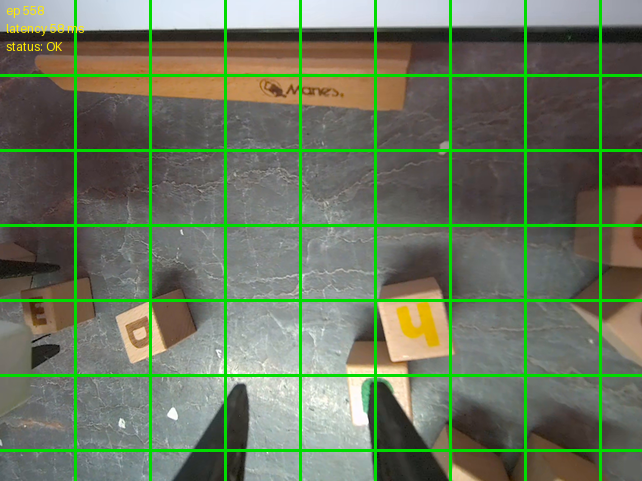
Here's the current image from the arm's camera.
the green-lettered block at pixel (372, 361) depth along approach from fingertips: 0.05 meters
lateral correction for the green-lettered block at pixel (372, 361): right
